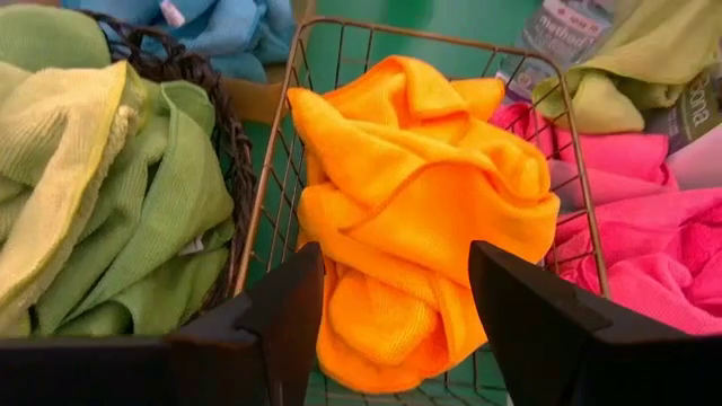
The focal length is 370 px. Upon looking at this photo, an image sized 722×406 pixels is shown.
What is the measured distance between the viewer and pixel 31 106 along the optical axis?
0.588 feet

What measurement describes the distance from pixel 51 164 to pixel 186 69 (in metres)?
0.143

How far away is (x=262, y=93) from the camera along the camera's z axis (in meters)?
0.330

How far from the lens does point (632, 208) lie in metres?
0.326

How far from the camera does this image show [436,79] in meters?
0.282

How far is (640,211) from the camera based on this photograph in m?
0.320

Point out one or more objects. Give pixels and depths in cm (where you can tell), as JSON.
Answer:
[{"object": "orange microfiber towel", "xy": [417, 203], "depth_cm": 22.2}, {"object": "pale wire basket", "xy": [276, 169]}]

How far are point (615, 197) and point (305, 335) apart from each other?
1.199ft

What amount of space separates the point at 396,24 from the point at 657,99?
0.303 meters

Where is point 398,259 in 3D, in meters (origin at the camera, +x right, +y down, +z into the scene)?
(0.026, 0.038, 0.241)

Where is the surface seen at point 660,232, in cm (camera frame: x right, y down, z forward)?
(25.8, 2.6, 31.1)

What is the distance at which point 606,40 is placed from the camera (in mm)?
344

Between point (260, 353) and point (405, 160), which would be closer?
point (260, 353)

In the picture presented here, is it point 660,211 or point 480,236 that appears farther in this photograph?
point 660,211

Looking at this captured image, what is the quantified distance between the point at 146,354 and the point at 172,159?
223 mm

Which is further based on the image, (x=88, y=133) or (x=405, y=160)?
(x=405, y=160)

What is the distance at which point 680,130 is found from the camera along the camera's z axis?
343mm

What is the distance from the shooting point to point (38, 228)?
0.162 metres
